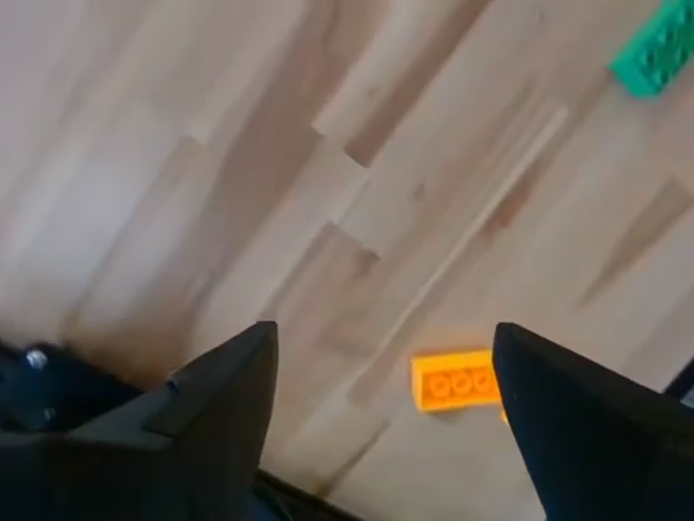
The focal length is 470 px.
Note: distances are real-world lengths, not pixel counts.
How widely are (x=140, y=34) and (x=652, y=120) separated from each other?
13.07 inches

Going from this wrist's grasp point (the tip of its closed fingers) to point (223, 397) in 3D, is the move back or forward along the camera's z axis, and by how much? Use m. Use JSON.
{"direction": "back", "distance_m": 0.040}

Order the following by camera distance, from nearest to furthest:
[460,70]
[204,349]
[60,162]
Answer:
1. [60,162]
2. [460,70]
3. [204,349]

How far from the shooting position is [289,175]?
0.960 ft

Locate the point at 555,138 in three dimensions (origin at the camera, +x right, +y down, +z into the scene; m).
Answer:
(0.140, -0.082, 0.313)

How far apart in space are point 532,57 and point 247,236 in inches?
8.41

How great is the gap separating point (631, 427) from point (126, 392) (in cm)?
29.9

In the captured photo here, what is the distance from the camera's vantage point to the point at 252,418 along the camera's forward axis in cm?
8.3

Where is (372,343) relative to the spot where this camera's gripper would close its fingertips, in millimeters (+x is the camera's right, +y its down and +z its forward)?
(7, 39, 224)

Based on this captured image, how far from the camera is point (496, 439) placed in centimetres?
37.5

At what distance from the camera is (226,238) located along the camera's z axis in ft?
0.974

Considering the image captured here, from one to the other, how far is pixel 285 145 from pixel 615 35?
0.224 m

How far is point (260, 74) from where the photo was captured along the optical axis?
0.274 metres

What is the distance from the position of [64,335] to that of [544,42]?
35.7cm

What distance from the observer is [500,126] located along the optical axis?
12.00 inches

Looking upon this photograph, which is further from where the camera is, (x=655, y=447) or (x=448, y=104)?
(x=448, y=104)

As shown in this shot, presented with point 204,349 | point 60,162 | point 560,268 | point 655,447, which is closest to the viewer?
point 655,447

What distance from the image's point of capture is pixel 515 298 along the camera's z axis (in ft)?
1.121

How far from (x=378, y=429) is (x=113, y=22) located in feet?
1.032

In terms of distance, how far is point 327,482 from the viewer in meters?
0.361

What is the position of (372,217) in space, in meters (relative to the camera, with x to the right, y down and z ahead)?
(0.017, -0.028, 0.308)

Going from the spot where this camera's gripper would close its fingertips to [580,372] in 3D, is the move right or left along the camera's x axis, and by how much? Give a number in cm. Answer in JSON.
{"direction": "right", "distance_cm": 2.9}

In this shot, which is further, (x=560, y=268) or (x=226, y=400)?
(x=560, y=268)

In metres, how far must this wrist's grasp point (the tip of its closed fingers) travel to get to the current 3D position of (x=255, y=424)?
0.038

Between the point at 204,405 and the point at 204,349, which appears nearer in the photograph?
the point at 204,405

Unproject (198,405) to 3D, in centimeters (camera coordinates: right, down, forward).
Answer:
(-2.1, 2.1, 6.6)

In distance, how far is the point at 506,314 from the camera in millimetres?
344
